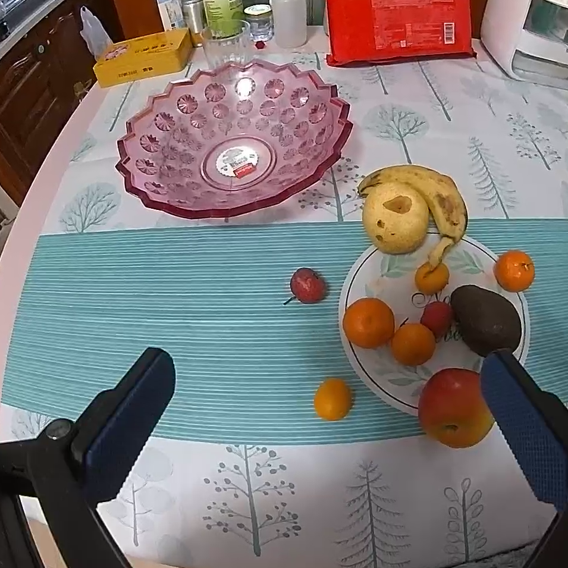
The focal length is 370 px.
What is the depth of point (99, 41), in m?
1.34
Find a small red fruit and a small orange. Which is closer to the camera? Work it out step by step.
Small red fruit: at (308, 284), depth ≈ 33.0 cm
Small orange: at (333, 399), depth ≈ 28.1 cm
Compare the depths: 28.1 < 33.0
Closer: small orange
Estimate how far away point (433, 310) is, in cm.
32.2
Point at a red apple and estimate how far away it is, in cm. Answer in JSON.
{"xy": [455, 406], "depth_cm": 24.8}
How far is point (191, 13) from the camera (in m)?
0.57
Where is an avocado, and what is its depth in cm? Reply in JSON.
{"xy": [485, 326], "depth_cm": 29.6}
